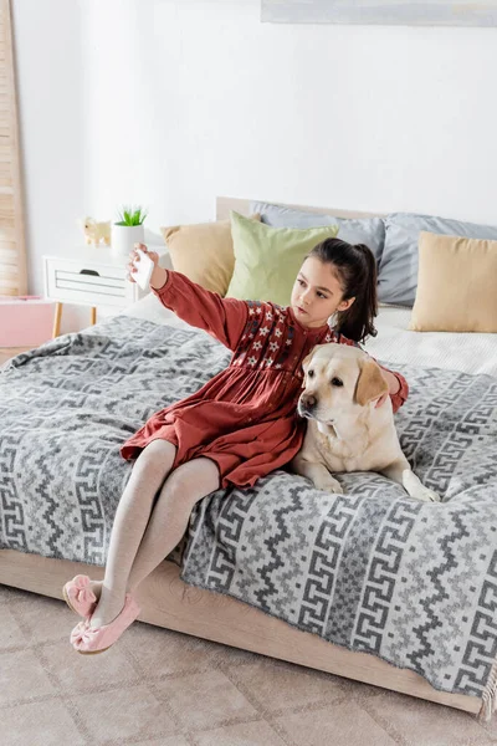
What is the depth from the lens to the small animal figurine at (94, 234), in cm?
392.0
